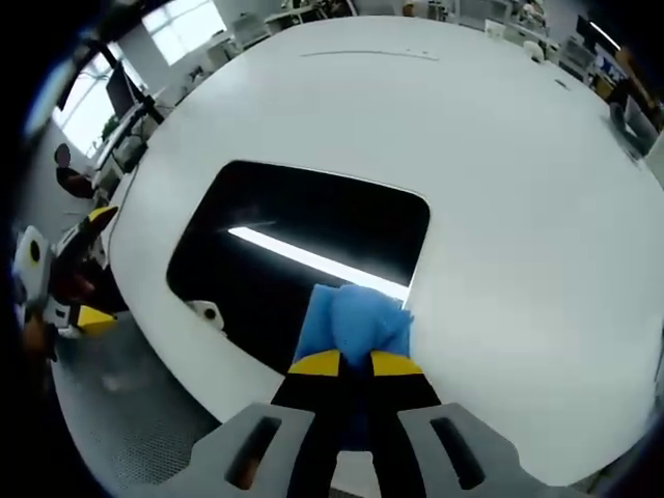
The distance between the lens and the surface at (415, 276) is 14 centimetres.
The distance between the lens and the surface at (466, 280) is 14 centimetres.
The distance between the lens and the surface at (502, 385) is 10 centimetres.
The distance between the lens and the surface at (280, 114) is 24 centimetres.
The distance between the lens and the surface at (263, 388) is 13 centimetres.
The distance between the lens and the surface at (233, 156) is 23 centimetres.
